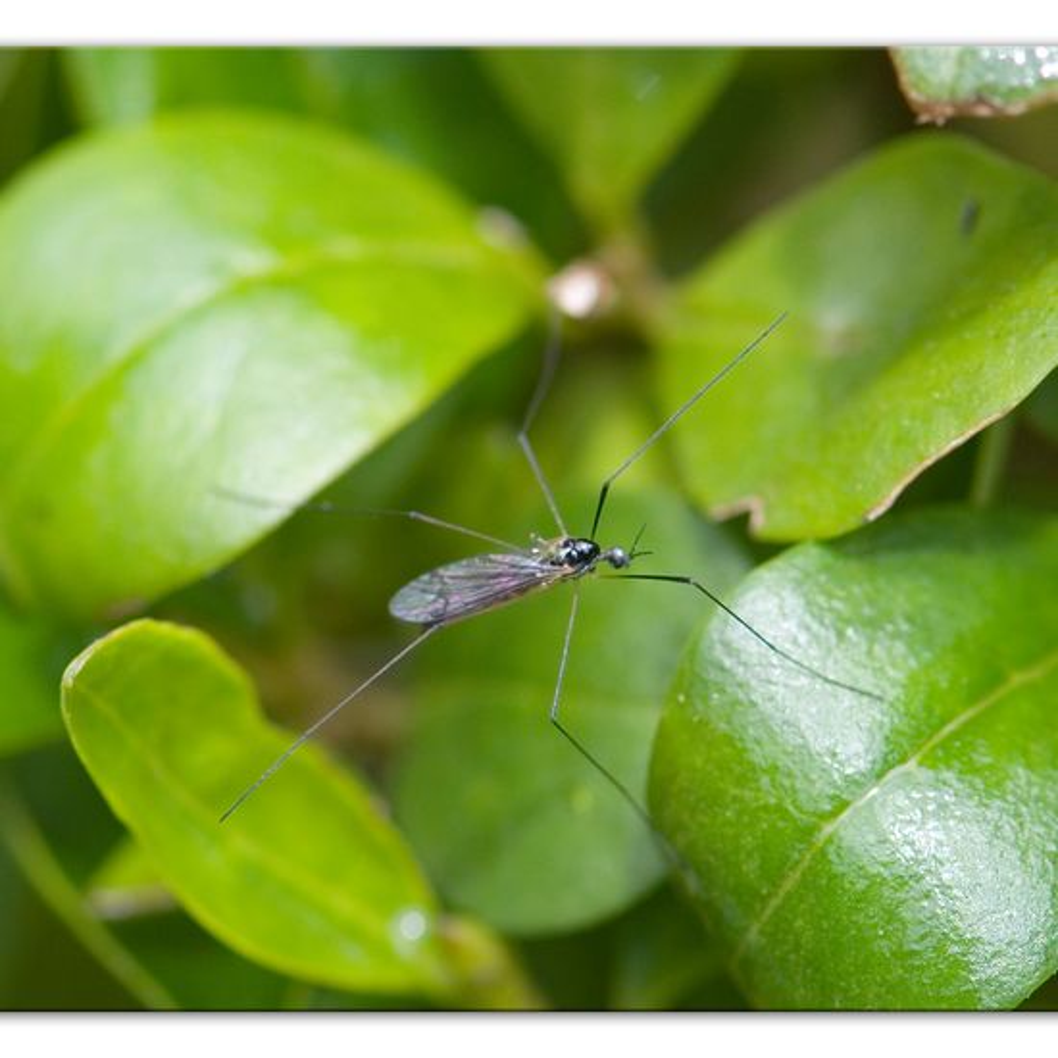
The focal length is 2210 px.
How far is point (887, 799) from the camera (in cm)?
6.9
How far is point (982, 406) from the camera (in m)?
0.070
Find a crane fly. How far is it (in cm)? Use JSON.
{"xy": [528, 574], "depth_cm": 8.4}
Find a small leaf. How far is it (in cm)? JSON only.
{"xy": [522, 766], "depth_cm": 8.2}
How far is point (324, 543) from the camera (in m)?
0.090
